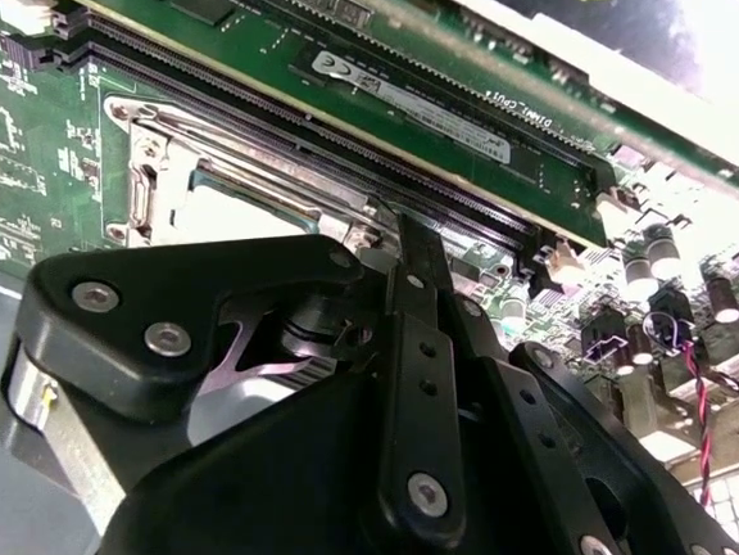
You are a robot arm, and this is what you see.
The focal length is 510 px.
In the actual world, the surface at (8, 393) is how far from the surface at (580, 482), in mm? 92 millimeters.
What's the distance to the surface at (453, 26) from the camera position, in mm? 114 millimeters.
Please tell me the depth of the surface at (8, 393) as seen from the camera. [mm] 81 millimeters.
Estimate how far from the lens the surface at (444, 48) is. [mm] 118 millimeters.
distance from camera to the surface at (350, 144), in mm? 139 millimeters.
